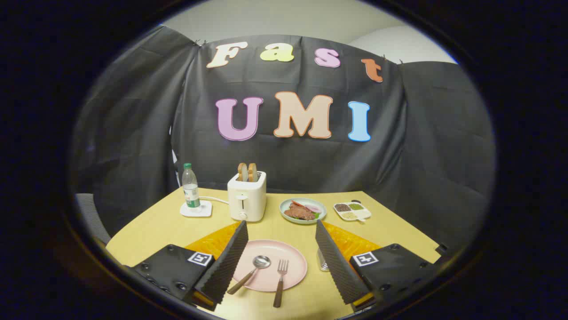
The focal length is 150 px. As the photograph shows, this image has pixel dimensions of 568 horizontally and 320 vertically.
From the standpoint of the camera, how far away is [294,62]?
72.1cm

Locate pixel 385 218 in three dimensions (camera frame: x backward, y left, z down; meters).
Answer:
(-0.487, -0.431, 0.264)

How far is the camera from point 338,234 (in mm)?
109

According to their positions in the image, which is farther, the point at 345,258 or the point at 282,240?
the point at 282,240

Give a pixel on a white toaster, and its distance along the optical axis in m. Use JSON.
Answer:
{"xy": [246, 197], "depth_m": 0.440}

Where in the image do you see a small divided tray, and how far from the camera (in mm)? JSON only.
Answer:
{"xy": [352, 210], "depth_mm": 564}

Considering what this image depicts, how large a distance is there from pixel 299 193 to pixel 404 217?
33.88 inches

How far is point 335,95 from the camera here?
0.790 m

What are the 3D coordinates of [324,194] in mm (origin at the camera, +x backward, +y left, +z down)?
(-768, -206, 178)

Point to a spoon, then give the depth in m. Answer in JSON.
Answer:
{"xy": [262, 262], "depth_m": 0.284}

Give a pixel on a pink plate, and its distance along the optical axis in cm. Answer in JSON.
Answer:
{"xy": [288, 254], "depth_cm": 32.0}

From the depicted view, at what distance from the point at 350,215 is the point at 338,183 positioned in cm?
38.3

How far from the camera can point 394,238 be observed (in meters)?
0.343

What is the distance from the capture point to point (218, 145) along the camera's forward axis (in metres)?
0.811

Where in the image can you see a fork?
[280,281]

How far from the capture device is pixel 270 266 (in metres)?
0.274

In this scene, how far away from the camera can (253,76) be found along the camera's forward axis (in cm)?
72.7

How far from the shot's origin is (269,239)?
35.8 centimetres

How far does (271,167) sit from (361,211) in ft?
1.866

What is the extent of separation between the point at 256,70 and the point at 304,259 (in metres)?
1.084

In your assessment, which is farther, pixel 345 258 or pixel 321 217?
pixel 321 217

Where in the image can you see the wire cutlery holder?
[321, 261]

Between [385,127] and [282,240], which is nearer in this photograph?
[282,240]
